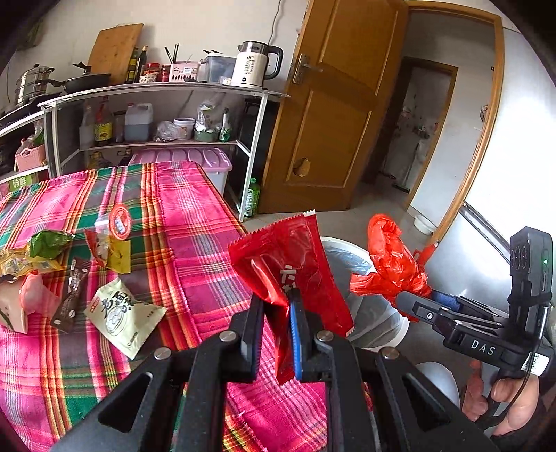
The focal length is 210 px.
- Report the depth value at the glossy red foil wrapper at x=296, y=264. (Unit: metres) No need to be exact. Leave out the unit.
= 0.12
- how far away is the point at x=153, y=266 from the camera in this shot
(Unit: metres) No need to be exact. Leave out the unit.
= 0.21
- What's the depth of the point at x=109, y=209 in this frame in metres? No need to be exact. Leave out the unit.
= 0.26
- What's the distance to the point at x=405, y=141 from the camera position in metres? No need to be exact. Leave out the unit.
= 2.62
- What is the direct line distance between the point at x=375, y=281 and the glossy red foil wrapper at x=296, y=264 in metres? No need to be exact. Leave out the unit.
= 0.09
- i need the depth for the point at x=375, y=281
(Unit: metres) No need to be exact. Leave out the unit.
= 0.17
